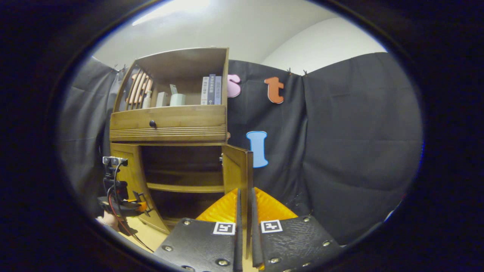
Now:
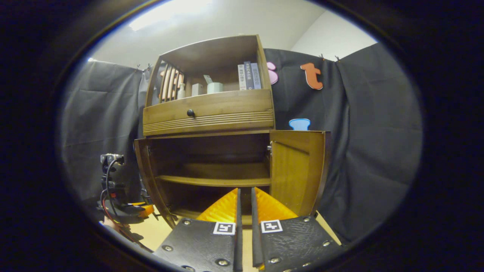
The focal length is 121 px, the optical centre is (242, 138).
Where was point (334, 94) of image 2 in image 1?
[294, 108]
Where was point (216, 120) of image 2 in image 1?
[174, 132]
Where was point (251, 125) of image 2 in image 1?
[204, 138]
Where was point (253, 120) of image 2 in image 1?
[206, 134]
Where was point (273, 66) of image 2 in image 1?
[238, 79]
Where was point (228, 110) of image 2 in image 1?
[184, 123]
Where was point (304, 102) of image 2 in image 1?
[262, 115]
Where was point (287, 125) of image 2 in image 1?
[244, 136]
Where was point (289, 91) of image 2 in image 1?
[249, 104]
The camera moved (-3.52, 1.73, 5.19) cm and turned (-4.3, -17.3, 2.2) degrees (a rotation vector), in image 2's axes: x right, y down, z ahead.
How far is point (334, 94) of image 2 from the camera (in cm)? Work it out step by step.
In image 1: (294, 108)
Lens distortion: too large to triangulate
Depth by eye ≈ 74.0 cm
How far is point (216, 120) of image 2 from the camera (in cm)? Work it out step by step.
In image 1: (174, 132)
Lens distortion: too large to triangulate
Depth by eye ≈ 39.0 cm
